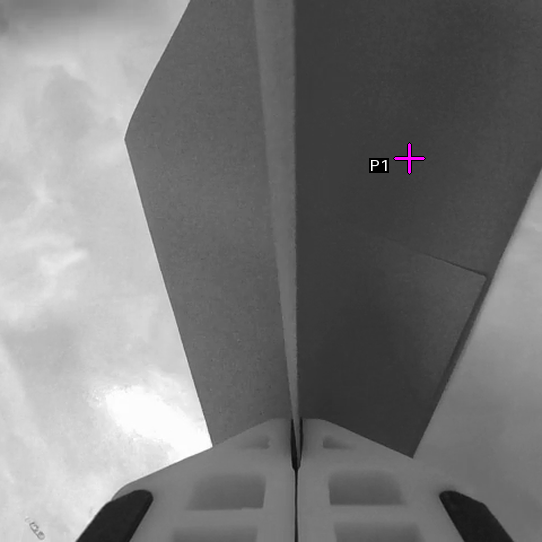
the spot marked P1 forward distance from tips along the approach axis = 3 centimetres
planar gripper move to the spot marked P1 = 2 centimetres right; 5 centimetres up
